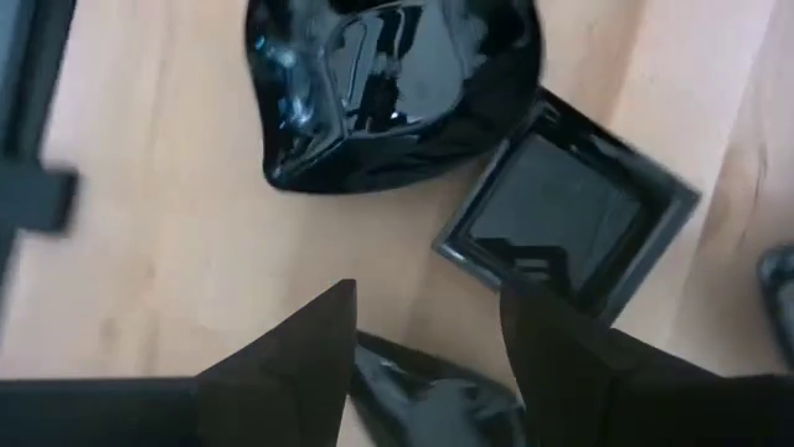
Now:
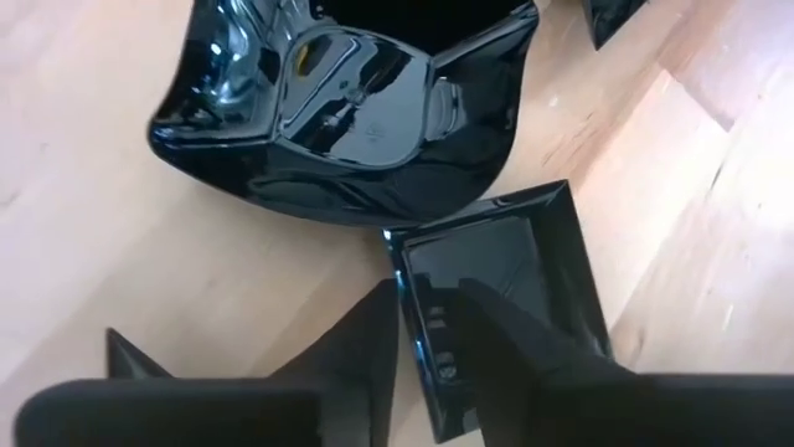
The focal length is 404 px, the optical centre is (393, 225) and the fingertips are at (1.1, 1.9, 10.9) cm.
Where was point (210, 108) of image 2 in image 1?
[299, 131]
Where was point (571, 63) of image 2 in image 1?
out of view
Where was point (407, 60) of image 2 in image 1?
[419, 12]
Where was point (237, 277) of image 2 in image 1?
[367, 248]
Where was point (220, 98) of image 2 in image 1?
[301, 119]
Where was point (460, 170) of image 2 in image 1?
[504, 88]
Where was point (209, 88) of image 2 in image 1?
[290, 115]
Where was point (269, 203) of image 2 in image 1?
[367, 187]
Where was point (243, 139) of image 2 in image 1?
[326, 149]
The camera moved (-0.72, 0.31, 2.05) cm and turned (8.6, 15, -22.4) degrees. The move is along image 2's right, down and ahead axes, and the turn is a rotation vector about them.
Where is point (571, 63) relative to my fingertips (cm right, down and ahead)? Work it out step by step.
In image 1: out of view, so can't triangulate
Depth: about 14.8 cm
Right of the camera = (x - centre x) * depth / focal length = (571 - 393) * 14.8 / 404 = 6.5 cm
Down from the camera = (y - centre y) * depth / focal length = (63 - 225) * 14.8 / 404 = -5.9 cm
From the fingertips = (right, down, depth) - fingertips = (6.5, -5.9, 14.8) - (1.1, 1.9, 10.9) = (5.4, -7.8, 3.9) cm
Between the fingers? no
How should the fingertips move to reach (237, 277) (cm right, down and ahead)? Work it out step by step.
In image 1: (367, 248)
Lens distortion: small
With the camera's turn undone = (367, 248) rotated by (-8.6, -15, 22.4) degrees = (238, 277)
Parallax in x = 238 - 237 = 1 px, too small to triangulate
Depth: about 11.3 cm
Right of the camera = (x - centre x) * depth / focal length = (237 - 393) * 11.3 / 404 = -4.4 cm
Down from the camera = (y - centre y) * depth / focal length = (277 - 225) * 11.3 / 404 = 1.5 cm
From the fingertips = (right, down, depth) - fingertips = (-4.4, 1.5, 11.3) - (1.1, 1.9, 10.9) = (-5.5, -0.4, 0.4) cm
Between the fingers? no
